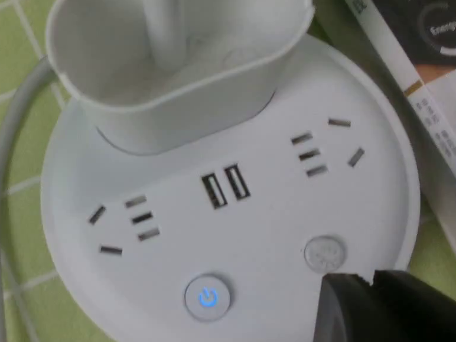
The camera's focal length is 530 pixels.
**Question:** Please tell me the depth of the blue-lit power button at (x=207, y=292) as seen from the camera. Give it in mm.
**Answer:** approximately 177 mm

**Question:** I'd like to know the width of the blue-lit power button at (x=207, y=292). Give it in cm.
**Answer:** approximately 1.5 cm

